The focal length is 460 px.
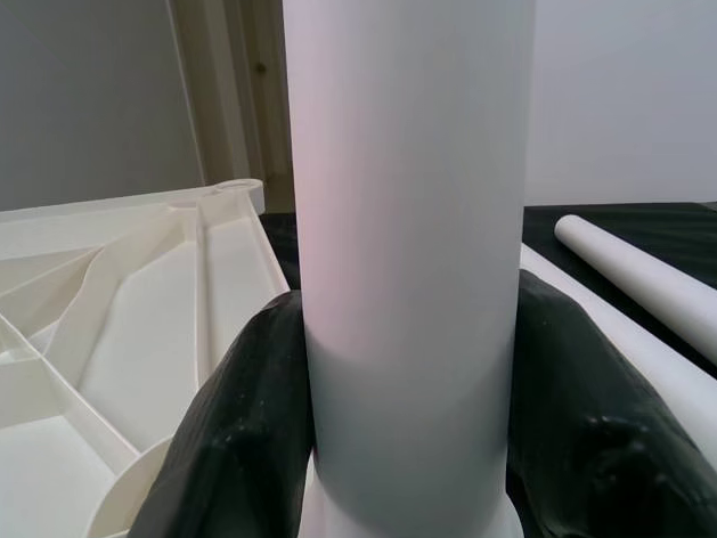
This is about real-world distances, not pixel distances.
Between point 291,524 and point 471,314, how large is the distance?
3.8 cm

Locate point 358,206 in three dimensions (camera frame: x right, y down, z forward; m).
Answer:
(0.000, -0.008, 0.062)

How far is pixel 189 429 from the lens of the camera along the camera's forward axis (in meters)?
0.061

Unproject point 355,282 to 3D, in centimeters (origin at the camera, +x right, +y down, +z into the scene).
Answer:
(0.0, 0.2, 6.5)

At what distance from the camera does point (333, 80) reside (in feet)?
0.198

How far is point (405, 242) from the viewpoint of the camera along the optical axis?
62 mm

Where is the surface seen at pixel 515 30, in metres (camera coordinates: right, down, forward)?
(0.020, -0.030, 0.058)

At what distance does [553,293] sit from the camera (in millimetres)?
73

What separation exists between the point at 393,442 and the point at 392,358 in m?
0.014

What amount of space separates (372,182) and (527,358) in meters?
0.035

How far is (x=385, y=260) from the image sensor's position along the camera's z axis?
63 millimetres

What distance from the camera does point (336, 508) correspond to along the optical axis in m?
0.077

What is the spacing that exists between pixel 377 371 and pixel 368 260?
0.055ft

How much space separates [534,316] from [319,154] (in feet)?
0.131

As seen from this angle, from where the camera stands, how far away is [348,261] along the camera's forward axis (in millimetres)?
64

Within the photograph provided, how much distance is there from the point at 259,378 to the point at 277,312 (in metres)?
0.014

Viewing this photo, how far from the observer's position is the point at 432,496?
2.84 inches

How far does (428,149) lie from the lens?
0.060 metres
